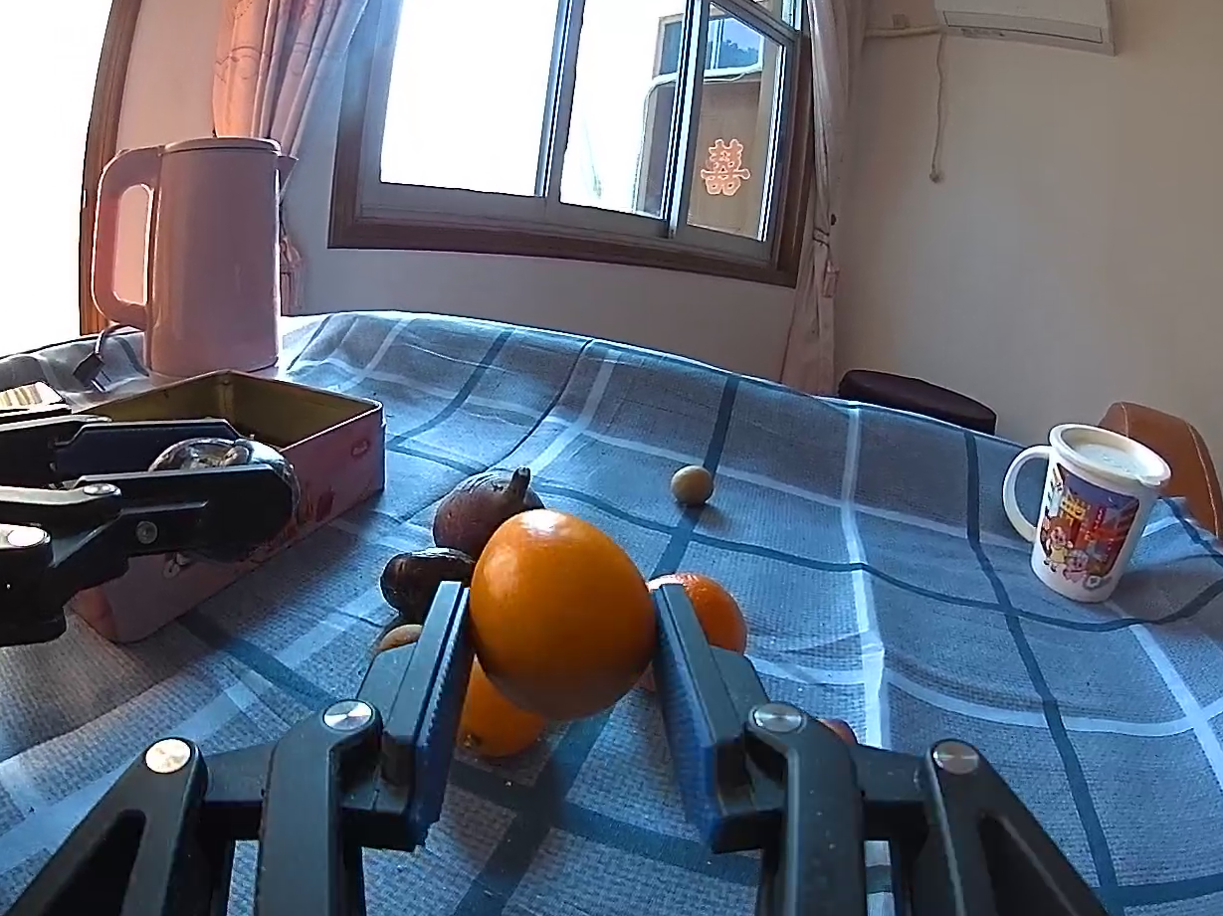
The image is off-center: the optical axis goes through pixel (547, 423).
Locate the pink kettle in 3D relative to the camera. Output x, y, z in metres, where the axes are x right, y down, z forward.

(-0.313, -0.156, 0.462)

